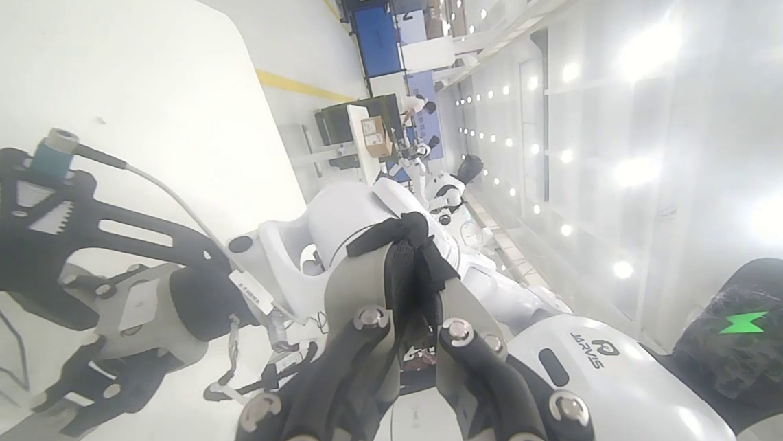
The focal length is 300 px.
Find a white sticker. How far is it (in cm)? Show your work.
Pixel: (141, 303)
Opposite edges: (134, 326), (149, 280)
Size in pixels = √((149 - 134)² + (326 - 280)²) = 48 px
True size ≈ 3.4 cm
Distance from the camera = focal length · true size / size in pixels = 300 · 3.4 / 48 = 21.2 cm
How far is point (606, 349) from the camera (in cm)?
43.7
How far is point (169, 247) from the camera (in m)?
0.176
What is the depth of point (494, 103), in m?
6.620
